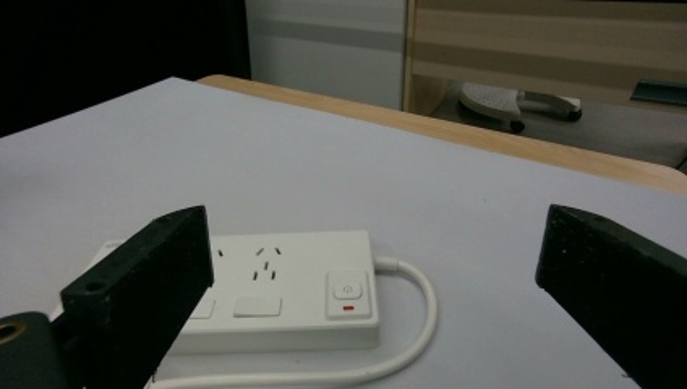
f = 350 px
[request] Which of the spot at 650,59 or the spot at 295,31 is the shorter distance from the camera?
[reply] the spot at 650,59
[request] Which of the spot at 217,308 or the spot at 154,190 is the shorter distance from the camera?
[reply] the spot at 217,308
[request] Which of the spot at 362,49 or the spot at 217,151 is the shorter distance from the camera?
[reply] the spot at 217,151
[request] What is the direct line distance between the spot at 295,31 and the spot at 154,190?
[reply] about 139.8 cm
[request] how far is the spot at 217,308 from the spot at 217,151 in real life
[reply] about 26.0 cm
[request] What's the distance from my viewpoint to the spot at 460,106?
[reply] about 189.3 cm
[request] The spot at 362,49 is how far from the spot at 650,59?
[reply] about 98.0 cm
